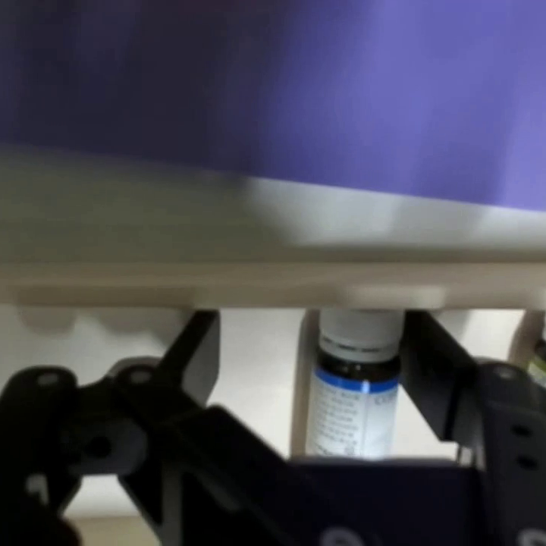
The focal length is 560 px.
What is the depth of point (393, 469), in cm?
9.5
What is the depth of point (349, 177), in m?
0.146
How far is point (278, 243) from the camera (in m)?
0.152
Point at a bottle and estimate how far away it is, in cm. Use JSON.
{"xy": [356, 372], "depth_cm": 14.7}
